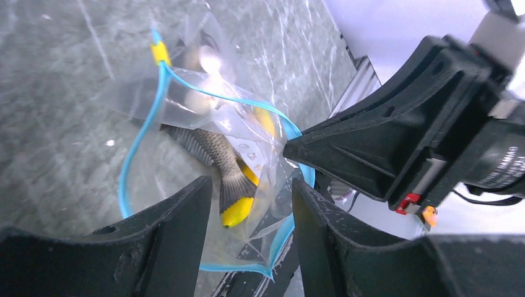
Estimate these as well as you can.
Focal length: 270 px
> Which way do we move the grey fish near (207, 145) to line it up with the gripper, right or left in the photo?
Right.
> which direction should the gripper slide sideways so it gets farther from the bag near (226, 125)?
Right.
